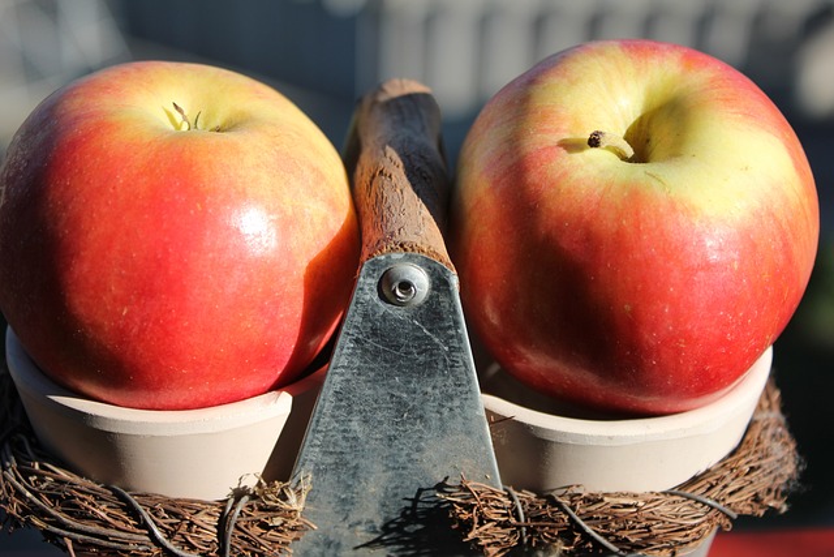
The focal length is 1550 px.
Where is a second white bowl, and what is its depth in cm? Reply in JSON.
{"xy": [166, 436], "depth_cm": 32.3}
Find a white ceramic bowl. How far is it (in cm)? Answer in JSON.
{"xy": [611, 442], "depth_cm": 32.7}
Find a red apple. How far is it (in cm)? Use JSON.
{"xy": [631, 226], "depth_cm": 32.0}
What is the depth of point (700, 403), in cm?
33.8
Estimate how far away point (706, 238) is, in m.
0.32
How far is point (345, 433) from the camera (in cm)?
32.2
